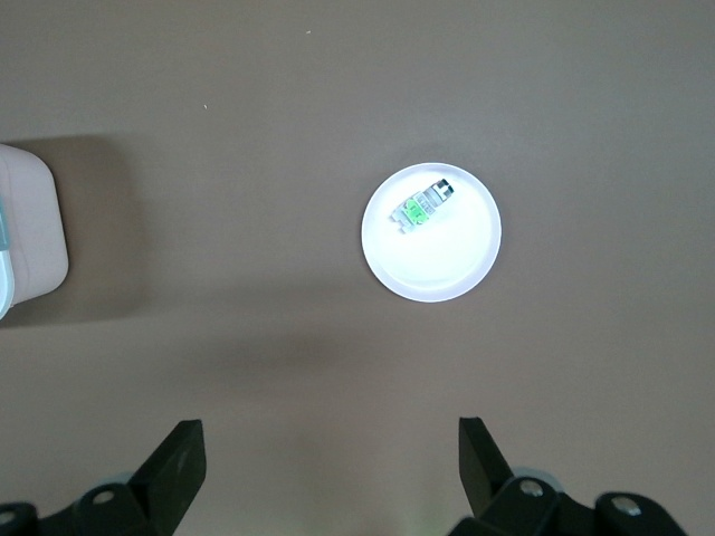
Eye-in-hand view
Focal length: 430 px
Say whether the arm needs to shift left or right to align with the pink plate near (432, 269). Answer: Right
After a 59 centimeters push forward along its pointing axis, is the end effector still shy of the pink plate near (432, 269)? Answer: No
